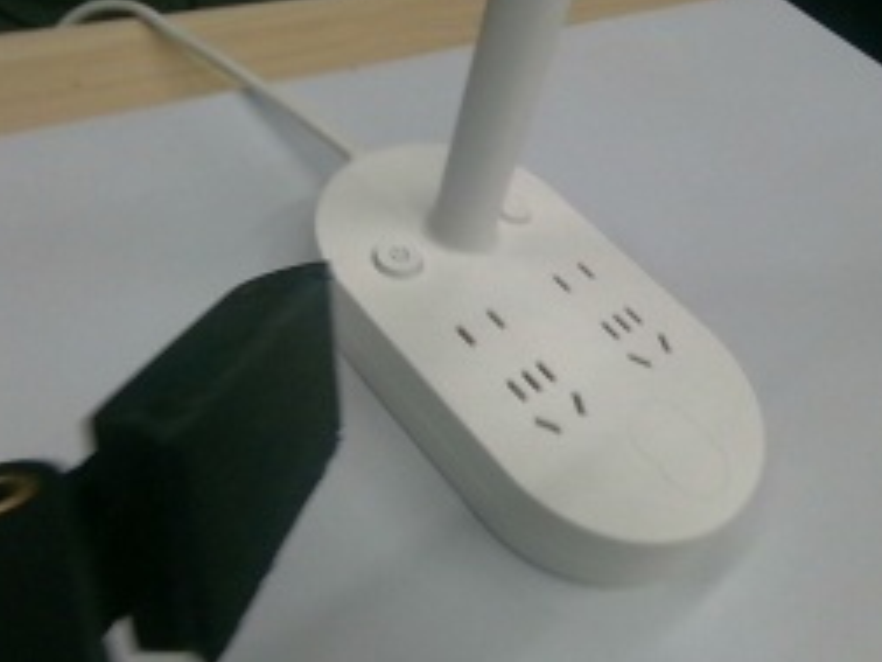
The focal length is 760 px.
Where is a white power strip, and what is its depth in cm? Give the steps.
Position in the image: (558, 387)
Edges: (343, 171), (709, 538)
Size in the image = √((709 - 343)² + (538 - 171)²) = 518 px
Physical size ≈ 17.2 cm
Distance from the camera = focal length × physical size / size in the image = 760 × 17.2 / 518 = 25.2 cm
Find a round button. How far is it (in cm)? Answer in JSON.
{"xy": [393, 257], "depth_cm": 24.8}
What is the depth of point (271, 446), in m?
0.08
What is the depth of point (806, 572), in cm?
24.8
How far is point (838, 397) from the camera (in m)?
0.31
